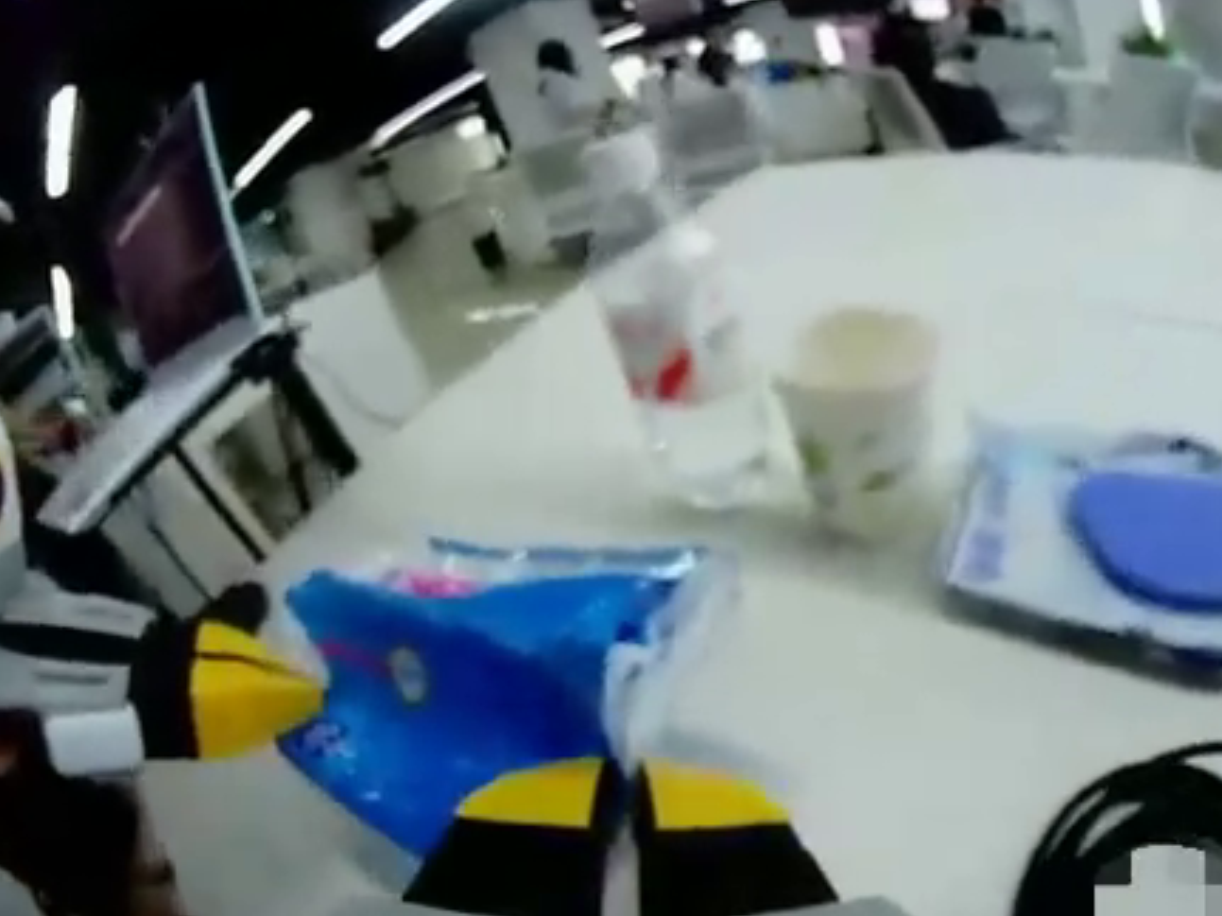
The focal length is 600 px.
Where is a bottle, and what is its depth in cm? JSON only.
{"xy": [656, 265], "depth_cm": 22.5}
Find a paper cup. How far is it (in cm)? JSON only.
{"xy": [851, 387], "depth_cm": 19.3}
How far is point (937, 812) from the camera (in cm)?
14.6
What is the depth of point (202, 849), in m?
0.218
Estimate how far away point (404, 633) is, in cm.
15.6
